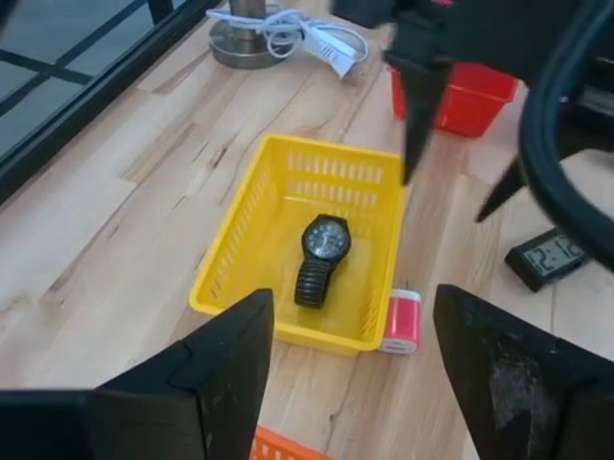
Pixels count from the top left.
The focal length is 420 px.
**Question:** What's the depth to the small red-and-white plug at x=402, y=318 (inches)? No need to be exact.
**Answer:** 10

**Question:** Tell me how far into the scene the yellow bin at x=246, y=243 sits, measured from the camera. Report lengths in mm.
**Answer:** 299

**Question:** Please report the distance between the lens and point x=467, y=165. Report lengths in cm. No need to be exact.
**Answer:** 38

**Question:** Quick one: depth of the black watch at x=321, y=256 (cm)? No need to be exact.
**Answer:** 30

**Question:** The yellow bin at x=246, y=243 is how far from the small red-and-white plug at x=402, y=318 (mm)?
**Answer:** 120

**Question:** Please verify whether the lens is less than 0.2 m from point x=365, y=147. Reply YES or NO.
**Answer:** NO

